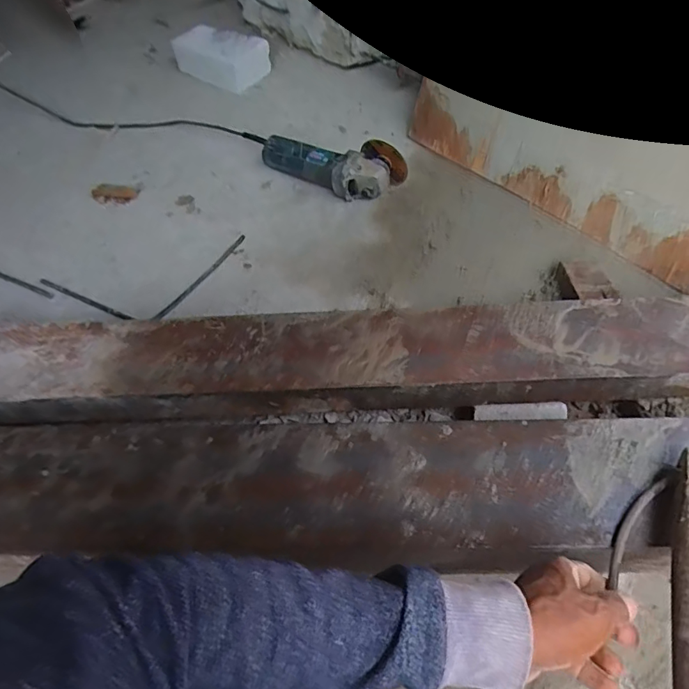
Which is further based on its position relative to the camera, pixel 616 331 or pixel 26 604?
pixel 616 331

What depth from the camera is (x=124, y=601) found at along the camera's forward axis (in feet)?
0.765

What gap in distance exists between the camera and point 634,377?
0.569 metres

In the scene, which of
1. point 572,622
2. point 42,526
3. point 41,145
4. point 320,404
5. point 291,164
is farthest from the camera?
point 41,145

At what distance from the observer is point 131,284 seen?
0.798m

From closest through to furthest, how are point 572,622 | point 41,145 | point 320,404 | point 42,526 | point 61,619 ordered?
point 61,619 → point 572,622 → point 42,526 → point 320,404 → point 41,145

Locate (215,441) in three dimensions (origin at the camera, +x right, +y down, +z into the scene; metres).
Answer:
(-0.126, 0.095, 0.483)

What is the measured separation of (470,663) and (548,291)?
0.587m

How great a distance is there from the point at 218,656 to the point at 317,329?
1.364 feet

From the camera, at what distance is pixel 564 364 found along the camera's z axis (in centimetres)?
57.7

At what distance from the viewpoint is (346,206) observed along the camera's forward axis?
88.9 centimetres

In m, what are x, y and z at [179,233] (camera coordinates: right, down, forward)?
(-0.282, -0.190, 0.845)

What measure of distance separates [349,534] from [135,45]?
1335mm

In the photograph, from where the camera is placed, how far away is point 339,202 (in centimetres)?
89.5

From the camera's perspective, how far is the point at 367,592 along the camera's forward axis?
298 mm

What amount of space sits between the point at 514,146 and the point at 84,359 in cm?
75.8

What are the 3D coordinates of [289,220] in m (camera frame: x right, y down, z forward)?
(-0.097, -0.222, 0.882)

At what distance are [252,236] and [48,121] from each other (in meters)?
0.574

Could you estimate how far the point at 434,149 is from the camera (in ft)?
3.165

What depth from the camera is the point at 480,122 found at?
88.5 cm

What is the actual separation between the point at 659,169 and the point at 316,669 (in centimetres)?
78.9

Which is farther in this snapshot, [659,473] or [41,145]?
[41,145]

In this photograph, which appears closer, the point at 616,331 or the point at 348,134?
the point at 616,331
